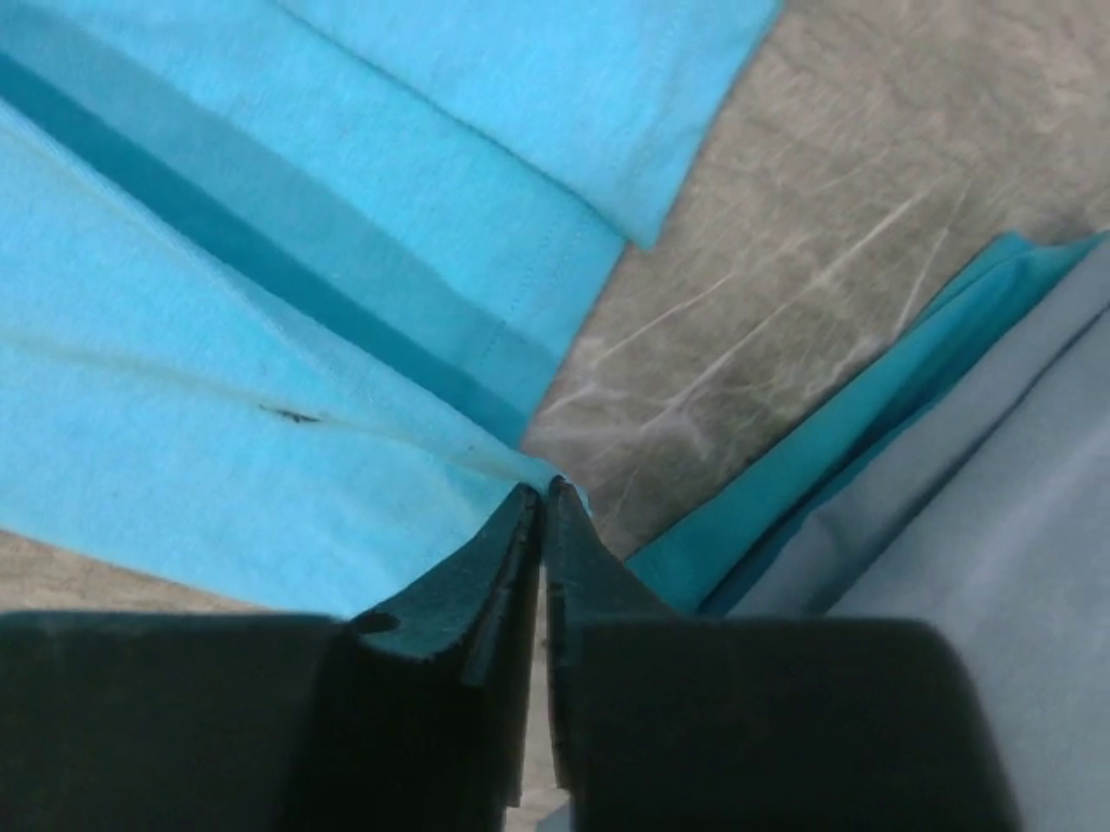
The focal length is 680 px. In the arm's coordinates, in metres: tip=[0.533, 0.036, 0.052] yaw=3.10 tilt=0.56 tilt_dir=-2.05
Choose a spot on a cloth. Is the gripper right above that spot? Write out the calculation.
Cloth: at (1015, 273)
Spot straight below the gripper: (526, 458)
Error right in the image ≈ 0.134 m
Error up in the image ≈ 0.041 m
Image right, in the arm's axes = (cos(yaw), sin(yaw)) = (cos(3.10), sin(3.10)) = (-0.999, 0.042)
Image up, in the arm's axes = (-sin(yaw), cos(yaw)) = (-0.042, -0.999)
Move = error right * image right + error up * image up = 0.134 * (-0.999, 0.042) + 0.041 * (-0.042, -0.999) = (-0.136, -0.035) m
New position = tip + move = (0.533, 0.036) + (-0.136, -0.035) = (0.397, 0.001) m
Distance to move = sqrt((-0.136)^2 + (-0.035)^2) = 0.140 m
Lined up (within 0.02 m)? 0.140 >= 0.02, so no
